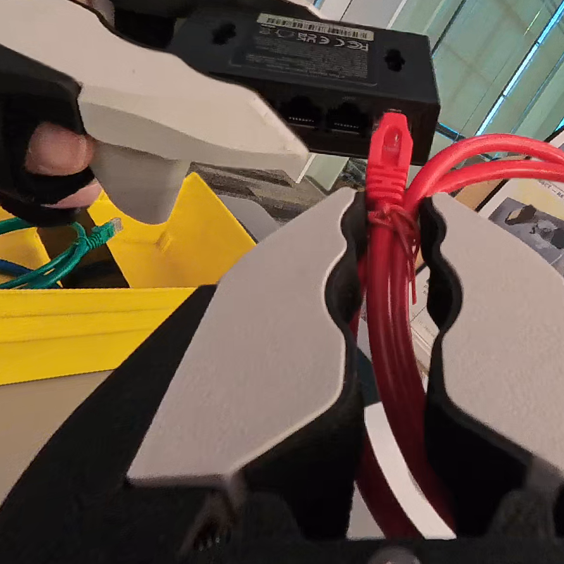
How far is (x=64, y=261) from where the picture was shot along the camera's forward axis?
17.70 inches

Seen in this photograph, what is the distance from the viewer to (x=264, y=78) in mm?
145

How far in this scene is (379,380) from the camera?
0.119m

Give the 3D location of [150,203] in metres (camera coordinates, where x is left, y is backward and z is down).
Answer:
(0.038, -0.170, -0.026)

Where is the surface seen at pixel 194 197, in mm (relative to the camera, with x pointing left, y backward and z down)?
(93, -632, -105)

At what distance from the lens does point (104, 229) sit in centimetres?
48.3

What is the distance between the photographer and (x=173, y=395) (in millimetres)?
82

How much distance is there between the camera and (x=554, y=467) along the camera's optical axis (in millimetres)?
61

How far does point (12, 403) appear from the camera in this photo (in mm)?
433

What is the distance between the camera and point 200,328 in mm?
92

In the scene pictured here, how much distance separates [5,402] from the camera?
17.01 inches
